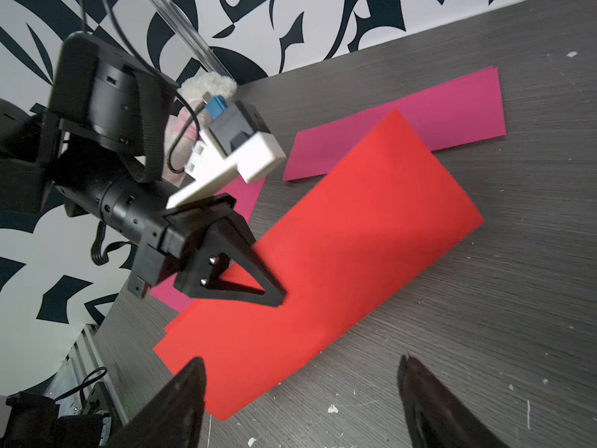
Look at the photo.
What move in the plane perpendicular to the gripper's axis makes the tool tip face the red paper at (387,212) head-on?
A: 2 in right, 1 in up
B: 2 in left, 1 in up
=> A
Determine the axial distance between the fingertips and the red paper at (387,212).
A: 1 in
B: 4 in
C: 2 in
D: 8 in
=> B
